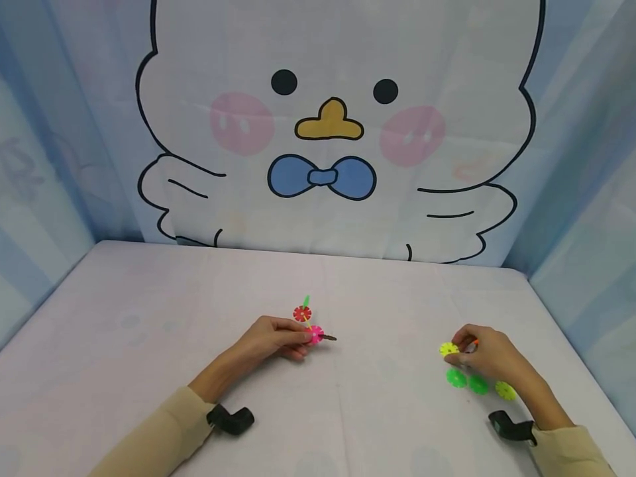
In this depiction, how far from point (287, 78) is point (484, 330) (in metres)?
0.552

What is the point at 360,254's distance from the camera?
767 mm

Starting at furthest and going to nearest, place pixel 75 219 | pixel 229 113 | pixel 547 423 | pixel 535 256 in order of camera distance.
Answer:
pixel 535 256
pixel 75 219
pixel 229 113
pixel 547 423

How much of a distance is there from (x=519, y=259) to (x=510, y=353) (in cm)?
36.1

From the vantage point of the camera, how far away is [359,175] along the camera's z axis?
0.642 meters

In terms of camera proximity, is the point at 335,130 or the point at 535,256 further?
the point at 535,256

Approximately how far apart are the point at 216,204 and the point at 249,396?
41.9 centimetres

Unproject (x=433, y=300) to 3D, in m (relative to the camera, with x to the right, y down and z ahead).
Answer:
(0.241, 0.143, 0.674)

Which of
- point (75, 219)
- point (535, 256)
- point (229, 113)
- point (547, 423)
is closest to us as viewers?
point (547, 423)

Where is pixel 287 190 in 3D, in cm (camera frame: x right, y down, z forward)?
(-6.2, -11.0, 65.8)

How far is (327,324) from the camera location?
0.610 metres

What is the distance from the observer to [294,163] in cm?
62.3

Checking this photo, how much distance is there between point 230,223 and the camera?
722 mm

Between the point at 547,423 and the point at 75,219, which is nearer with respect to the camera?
the point at 547,423

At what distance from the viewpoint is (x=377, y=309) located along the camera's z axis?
0.650 metres

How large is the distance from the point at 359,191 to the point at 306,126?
0.178 m

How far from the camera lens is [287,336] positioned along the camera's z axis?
0.517 meters

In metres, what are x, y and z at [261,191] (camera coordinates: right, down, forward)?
(-0.117, -0.107, 0.665)

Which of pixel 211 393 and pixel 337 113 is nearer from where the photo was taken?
pixel 211 393

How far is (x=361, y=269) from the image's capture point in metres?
0.750

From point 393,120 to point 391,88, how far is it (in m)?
0.058

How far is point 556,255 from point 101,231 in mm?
985

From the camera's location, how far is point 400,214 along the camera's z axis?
69.9 centimetres
